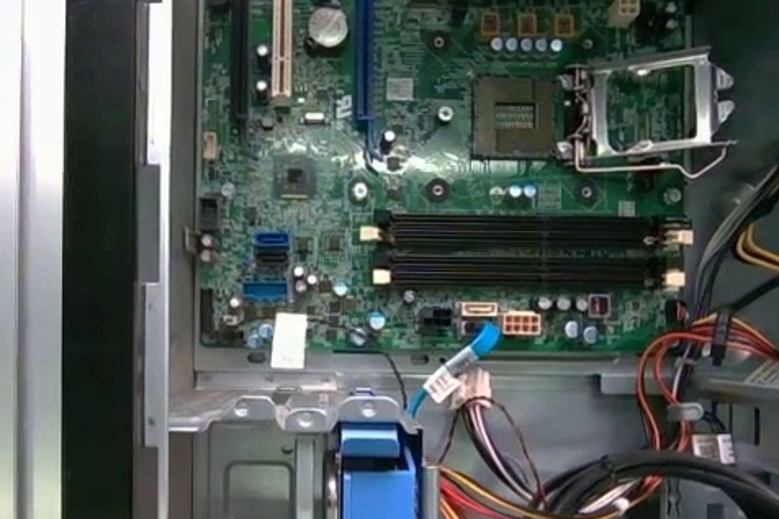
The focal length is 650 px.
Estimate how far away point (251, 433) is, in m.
0.344
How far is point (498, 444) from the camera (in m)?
0.335
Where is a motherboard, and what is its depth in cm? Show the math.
Pixel: (398, 194)
Edges: (202, 144), (639, 144)
Apparent span = 639 − 202 = 437 px
Real span ≈ 22.2 cm
Depth = focal length × real span ÷ apparent span = 650 × 22.2 ÷ 437 = 33.0 cm
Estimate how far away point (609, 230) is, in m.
0.323
